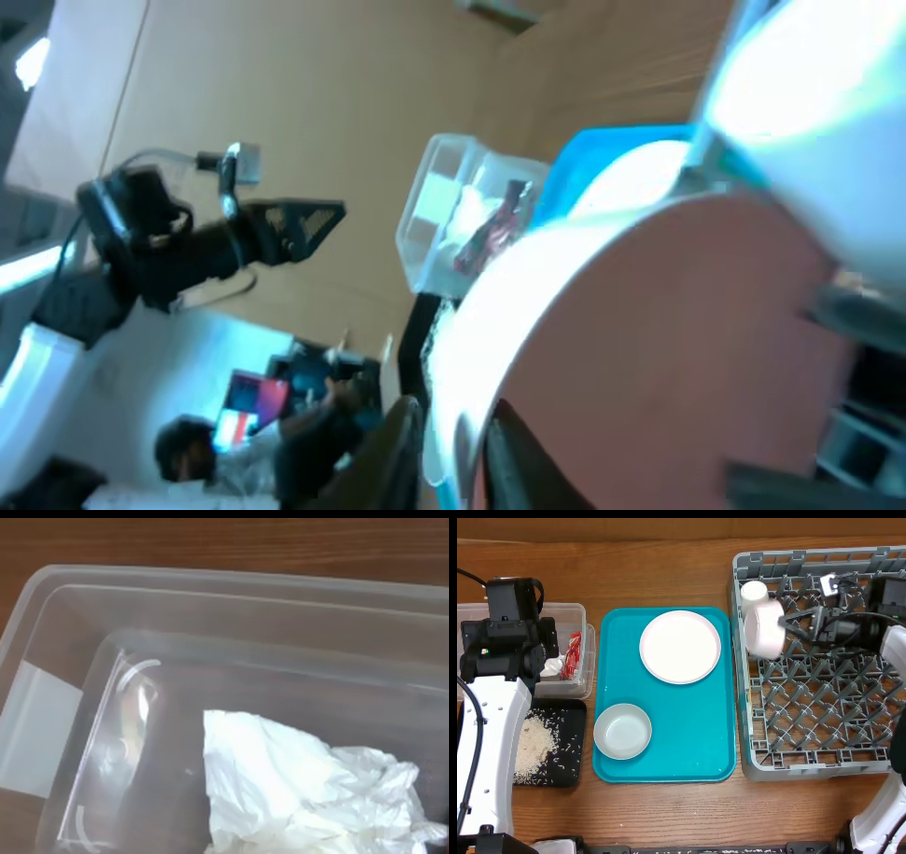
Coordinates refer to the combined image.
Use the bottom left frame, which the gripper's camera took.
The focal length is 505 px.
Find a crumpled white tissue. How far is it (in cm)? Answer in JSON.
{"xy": [310, 816], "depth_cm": 27.2}
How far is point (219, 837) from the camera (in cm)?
28.6
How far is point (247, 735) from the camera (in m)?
0.288
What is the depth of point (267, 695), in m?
0.336
